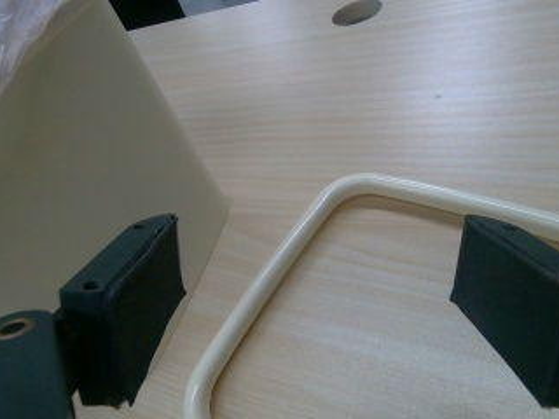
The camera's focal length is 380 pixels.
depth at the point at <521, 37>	0.263 m
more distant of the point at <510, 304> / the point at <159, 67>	the point at <159, 67>
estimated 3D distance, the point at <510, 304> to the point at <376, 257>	0.115 m
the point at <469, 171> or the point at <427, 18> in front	the point at <469, 171>
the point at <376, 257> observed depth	0.194 m
